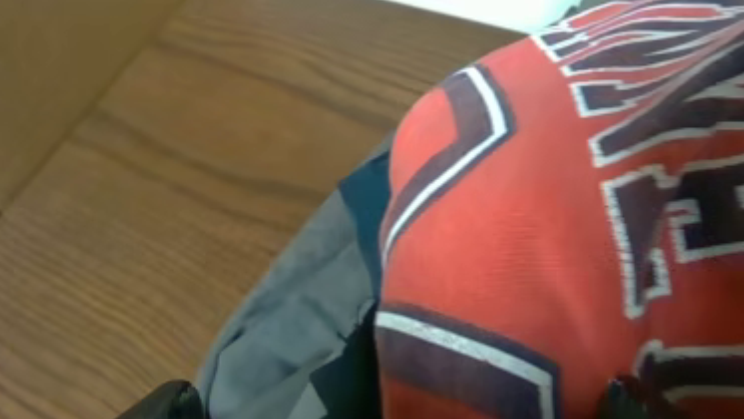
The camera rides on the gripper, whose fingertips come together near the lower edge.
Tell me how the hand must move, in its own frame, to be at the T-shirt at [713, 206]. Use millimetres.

right: 52mm; up: 22mm; forward: 24mm

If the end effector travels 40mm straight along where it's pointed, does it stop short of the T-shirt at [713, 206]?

no

